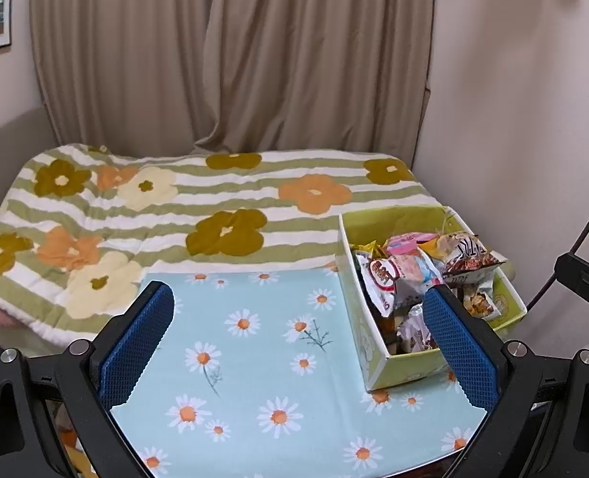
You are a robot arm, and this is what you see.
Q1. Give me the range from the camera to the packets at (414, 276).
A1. approx. 15.5 in

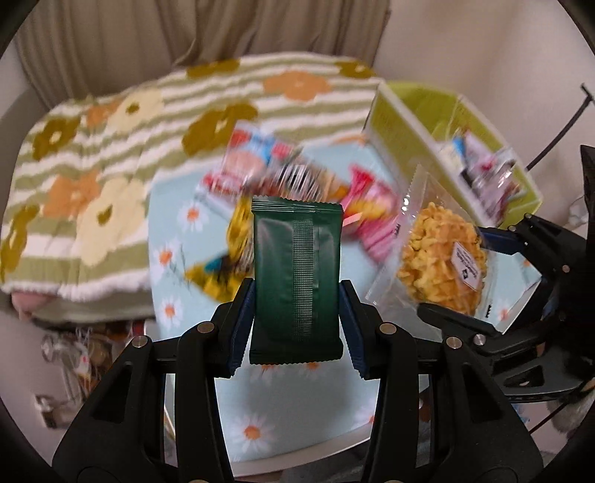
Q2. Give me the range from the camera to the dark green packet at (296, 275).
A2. approx. 4.7 in

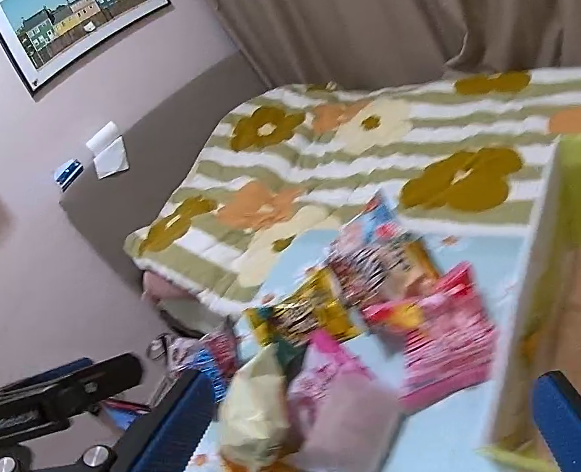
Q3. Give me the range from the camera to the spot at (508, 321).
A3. approx. 7.9 in

